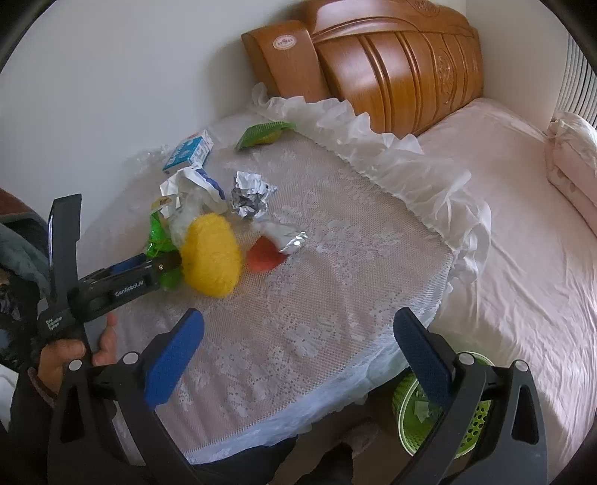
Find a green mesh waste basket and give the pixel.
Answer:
[429, 410]

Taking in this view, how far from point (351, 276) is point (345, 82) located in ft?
1.666

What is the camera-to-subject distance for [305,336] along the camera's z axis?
0.633 feet

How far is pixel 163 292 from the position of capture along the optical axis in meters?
0.254

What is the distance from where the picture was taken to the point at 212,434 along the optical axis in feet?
0.515

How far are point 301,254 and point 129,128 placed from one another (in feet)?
1.692

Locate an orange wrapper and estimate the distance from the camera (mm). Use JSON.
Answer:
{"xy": [265, 254], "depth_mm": 221}

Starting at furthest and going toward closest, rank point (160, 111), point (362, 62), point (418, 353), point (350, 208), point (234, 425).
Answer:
point (362, 62)
point (160, 111)
point (350, 208)
point (234, 425)
point (418, 353)

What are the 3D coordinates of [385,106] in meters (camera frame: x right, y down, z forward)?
(0.263, -0.414, 0.560)

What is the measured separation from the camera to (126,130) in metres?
0.382

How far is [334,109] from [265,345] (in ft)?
1.151

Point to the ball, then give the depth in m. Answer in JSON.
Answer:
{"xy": [213, 254], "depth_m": 0.187}

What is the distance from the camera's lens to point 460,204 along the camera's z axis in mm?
203

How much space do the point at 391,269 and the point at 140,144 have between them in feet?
1.924

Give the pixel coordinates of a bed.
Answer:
(522, 261)

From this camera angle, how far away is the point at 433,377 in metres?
0.067

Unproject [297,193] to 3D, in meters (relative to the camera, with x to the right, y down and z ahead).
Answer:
(-0.001, -0.065, 0.279)

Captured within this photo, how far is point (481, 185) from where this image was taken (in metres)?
0.581

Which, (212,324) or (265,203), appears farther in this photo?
(265,203)

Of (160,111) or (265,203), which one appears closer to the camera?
(265,203)

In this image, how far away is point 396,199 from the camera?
23.7 centimetres
